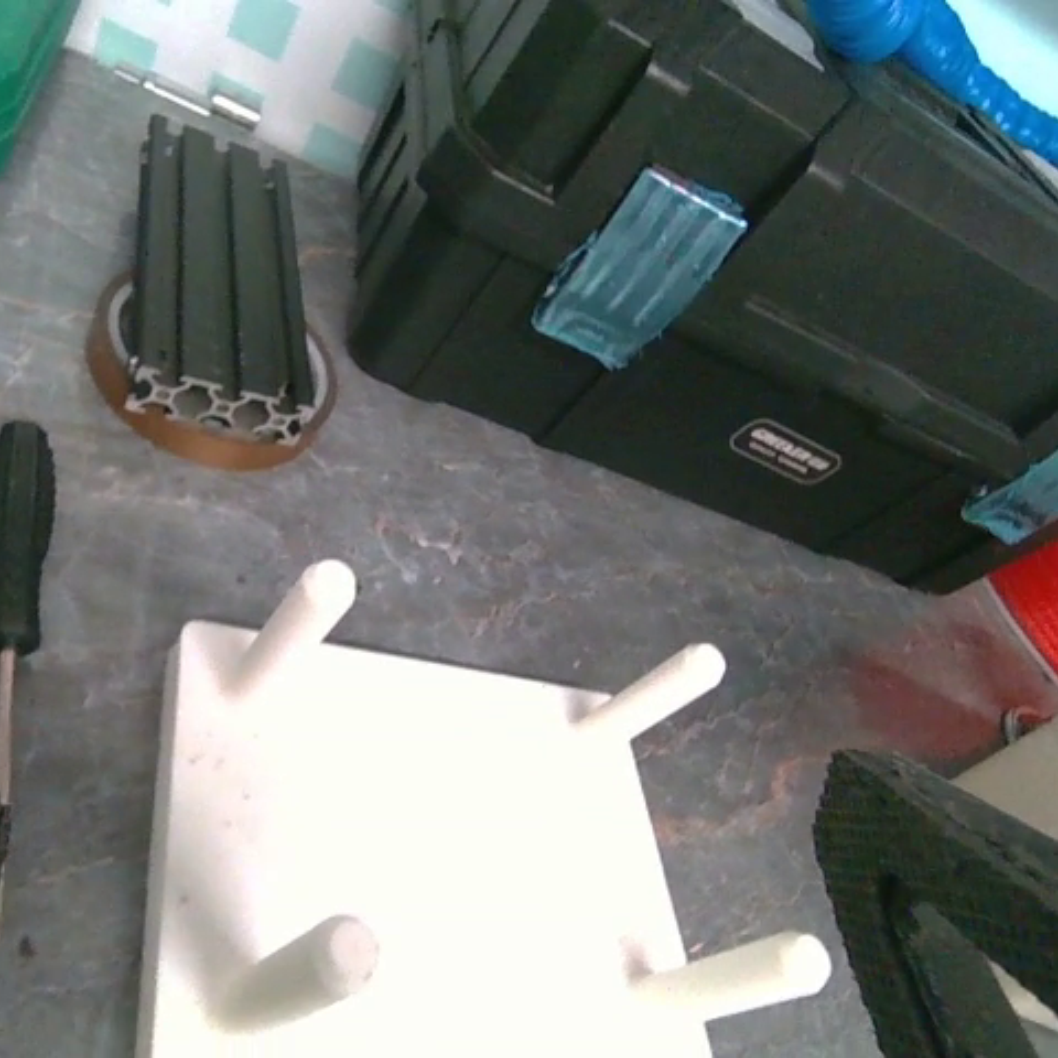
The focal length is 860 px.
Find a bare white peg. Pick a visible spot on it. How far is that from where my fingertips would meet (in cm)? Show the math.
Where the fingertips would meet: pixel (420, 840), depth ≈ 9.5 cm
Bare white peg: pixel (785, 968), depth ≈ 20.5 cm
Forward = object depth − fingertip depth = 20.5 − 9.5 = 11.0 cm
Right of the fingertips ≈ 8.9 cm
Down from the fingertips ≈ 7.0 cm
Total distance = √(forward² + right² + down²) = √(11.0² + 8.9² + 7.0²) = 15.8 cm
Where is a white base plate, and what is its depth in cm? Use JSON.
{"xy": [424, 799], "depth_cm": 25.5}
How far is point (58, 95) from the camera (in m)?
0.410
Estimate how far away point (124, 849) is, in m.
0.220
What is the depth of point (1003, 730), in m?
0.458
